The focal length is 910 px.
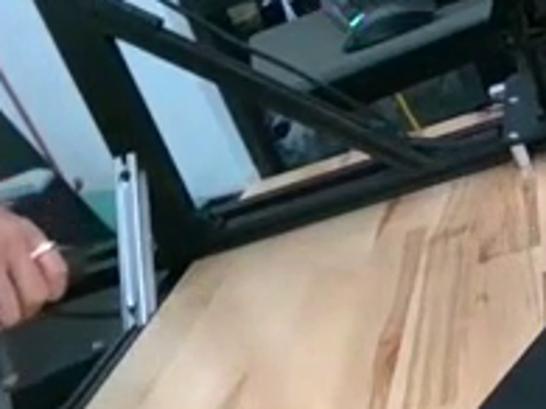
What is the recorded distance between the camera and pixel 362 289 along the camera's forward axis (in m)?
0.631

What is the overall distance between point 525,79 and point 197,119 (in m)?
2.869

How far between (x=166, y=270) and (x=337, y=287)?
9.00 inches

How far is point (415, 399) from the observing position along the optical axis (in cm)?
46.8

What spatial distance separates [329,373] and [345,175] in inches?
13.15

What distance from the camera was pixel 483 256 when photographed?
0.592 m

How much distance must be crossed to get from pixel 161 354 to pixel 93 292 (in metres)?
0.223

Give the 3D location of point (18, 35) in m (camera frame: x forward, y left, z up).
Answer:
(3.617, 0.882, 0.614)

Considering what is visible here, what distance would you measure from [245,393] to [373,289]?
0.115 meters

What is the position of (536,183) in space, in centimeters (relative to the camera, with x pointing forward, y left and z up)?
(67.5, -20.0, 1.6)

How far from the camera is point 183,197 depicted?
83.0 centimetres

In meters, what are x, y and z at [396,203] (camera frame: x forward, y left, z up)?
(0.770, -0.105, 0.001)

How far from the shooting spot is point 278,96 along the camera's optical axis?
2.583 ft

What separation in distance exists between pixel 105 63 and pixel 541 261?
404 millimetres

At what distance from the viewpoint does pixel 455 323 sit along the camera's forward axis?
1.715ft

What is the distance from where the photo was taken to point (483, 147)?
2.478 ft

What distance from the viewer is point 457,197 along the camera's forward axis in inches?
28.13

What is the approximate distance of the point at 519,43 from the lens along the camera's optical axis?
71.4 centimetres
